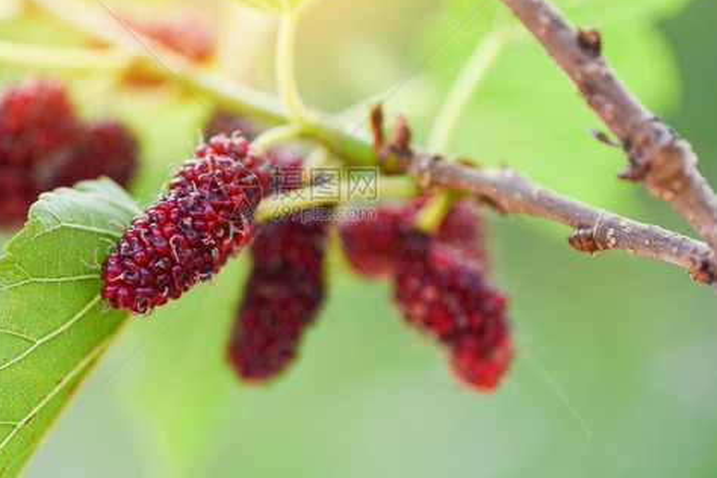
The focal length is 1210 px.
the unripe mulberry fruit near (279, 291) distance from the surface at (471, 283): 1.0 inches
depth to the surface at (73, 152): 6.7 inches
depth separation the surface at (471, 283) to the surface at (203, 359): 1.8 inches
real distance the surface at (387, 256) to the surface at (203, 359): 2.0 inches
